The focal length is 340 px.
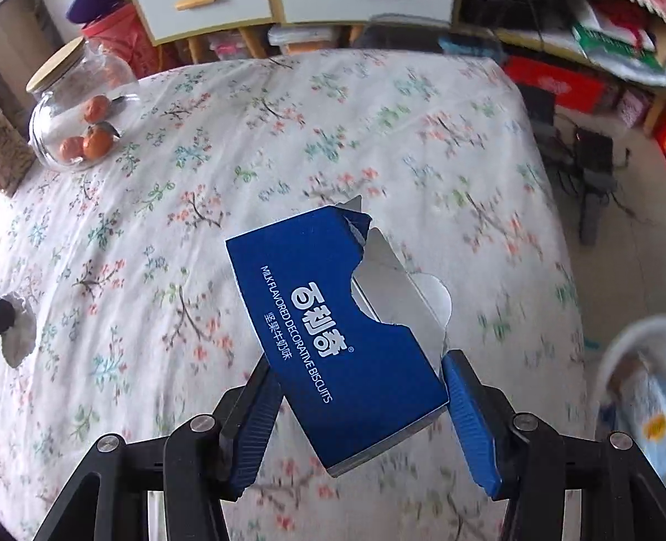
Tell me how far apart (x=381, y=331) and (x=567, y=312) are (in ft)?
0.514

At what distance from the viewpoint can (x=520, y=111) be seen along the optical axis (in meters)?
0.268

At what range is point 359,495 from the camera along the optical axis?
15.8cm

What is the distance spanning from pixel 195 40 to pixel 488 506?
3.492 ft

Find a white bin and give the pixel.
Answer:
(656, 413)

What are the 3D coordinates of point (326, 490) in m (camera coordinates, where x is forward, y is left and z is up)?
(0.162, 0.006, -0.122)

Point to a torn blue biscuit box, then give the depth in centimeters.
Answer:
(341,335), 10.9 centimeters

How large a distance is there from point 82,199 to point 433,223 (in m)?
0.339

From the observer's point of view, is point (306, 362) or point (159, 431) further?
point (159, 431)

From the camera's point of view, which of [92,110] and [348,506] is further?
[92,110]

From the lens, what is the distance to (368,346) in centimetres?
10.7

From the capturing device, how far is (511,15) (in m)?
0.488

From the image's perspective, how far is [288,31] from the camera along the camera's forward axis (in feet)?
2.183

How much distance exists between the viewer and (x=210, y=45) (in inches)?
30.89

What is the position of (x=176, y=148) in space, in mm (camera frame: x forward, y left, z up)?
(290, 153, 116)

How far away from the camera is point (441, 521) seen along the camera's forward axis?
0.144m

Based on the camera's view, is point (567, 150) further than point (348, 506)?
Yes

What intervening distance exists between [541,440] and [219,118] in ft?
1.129

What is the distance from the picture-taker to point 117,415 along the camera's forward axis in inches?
7.58
